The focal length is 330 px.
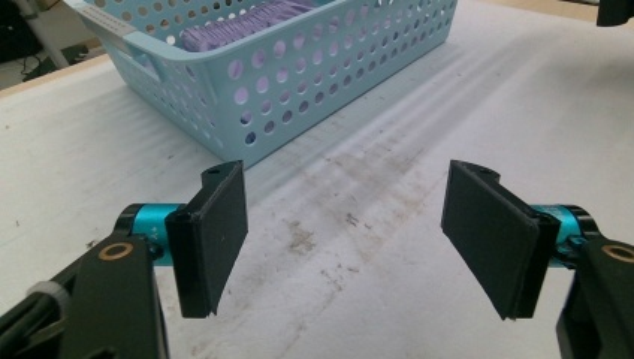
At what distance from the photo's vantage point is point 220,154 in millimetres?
219

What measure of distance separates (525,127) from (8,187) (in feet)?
1.184

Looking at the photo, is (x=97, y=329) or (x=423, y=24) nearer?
(x=97, y=329)

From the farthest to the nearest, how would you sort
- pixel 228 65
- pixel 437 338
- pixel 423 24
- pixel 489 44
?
pixel 489 44 → pixel 423 24 → pixel 228 65 → pixel 437 338

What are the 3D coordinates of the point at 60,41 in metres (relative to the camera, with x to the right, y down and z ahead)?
(-1.127, -0.608, 1.413)

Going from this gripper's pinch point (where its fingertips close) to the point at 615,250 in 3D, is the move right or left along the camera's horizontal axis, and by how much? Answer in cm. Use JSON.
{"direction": "right", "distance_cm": 5.3}

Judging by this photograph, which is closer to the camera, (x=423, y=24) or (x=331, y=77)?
(x=331, y=77)

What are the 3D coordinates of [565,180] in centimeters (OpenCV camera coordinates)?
(15.1, 0.0, 19.5)

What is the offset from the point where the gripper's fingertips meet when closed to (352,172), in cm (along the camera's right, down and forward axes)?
(1.3, -0.6, 9.8)

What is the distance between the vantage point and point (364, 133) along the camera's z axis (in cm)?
23.8

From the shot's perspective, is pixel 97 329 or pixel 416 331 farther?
pixel 416 331

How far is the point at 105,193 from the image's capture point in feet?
0.681

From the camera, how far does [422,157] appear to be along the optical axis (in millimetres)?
216

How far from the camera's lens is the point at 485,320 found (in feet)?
0.458

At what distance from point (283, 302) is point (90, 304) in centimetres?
10.5

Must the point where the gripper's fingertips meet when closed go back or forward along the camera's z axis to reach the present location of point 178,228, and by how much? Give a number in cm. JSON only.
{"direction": "back", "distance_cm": 3.9}

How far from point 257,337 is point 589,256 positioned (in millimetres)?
122

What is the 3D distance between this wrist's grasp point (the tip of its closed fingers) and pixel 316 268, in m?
0.066

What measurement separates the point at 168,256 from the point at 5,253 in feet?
0.556

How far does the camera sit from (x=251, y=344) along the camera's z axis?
0.138 m

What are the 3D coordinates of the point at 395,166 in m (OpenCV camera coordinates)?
(0.051, -0.008, 0.211)

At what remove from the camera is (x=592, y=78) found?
0.276m

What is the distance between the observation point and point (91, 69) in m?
0.341

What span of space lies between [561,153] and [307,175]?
0.168 meters

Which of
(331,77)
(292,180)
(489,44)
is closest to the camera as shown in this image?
(292,180)

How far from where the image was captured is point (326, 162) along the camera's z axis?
0.714 feet

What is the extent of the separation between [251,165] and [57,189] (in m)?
0.129
